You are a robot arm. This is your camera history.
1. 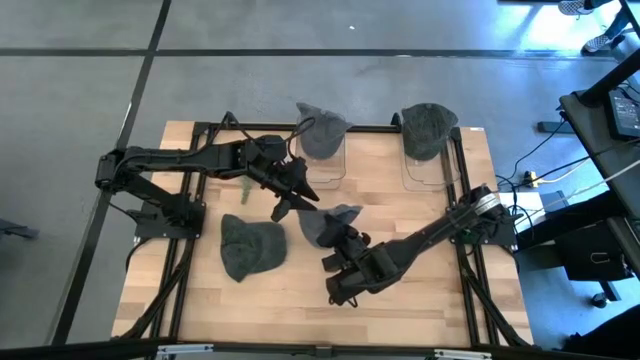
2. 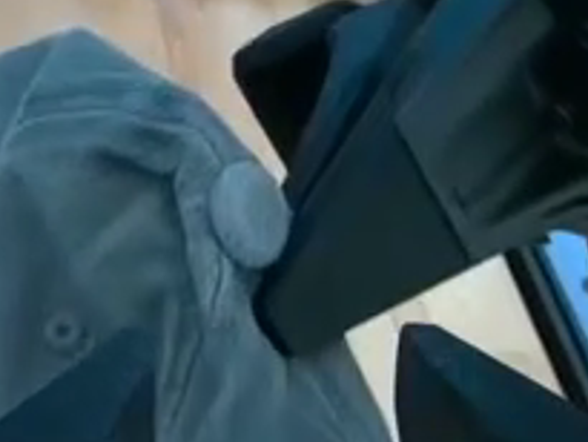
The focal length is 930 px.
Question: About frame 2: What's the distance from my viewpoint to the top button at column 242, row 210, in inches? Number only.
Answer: 5.9

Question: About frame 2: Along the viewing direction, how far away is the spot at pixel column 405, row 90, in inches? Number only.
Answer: 6.4

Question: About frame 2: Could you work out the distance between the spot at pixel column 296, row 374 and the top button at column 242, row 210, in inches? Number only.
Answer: 1.1

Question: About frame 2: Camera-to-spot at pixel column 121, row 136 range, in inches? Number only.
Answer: 5.8

